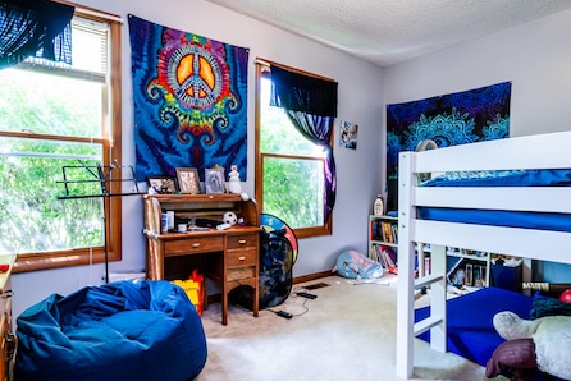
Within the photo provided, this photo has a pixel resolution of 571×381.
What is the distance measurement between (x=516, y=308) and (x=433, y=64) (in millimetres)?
2703

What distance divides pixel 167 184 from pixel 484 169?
2085mm

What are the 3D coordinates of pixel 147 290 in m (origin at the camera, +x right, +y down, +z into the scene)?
(-0.84, 0.61, 2.06)

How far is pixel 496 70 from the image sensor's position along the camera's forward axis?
3.55m

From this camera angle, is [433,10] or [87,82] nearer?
[87,82]

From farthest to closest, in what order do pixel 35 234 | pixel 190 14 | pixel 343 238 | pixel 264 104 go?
pixel 343 238, pixel 264 104, pixel 190 14, pixel 35 234

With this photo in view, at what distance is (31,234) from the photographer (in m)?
2.19

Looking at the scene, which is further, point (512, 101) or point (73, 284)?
point (512, 101)

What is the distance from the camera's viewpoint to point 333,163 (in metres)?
3.91

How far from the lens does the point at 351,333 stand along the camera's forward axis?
7.88ft

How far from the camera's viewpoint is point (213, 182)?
9.39 ft

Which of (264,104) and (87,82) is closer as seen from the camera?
(87,82)

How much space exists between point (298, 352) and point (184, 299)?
0.77m

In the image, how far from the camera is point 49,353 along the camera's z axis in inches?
53.4

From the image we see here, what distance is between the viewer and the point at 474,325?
2220mm

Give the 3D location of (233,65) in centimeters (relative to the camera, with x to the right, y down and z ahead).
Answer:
(-46, -110, 305)

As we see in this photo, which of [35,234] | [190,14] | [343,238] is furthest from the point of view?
[343,238]

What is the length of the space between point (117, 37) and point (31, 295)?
185 cm

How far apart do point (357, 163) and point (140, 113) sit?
258 centimetres

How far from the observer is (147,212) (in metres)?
2.52

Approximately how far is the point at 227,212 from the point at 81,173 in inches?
44.0

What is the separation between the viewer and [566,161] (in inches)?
51.0

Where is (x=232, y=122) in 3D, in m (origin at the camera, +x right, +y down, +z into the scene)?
(-0.48, -0.60, 3.06)
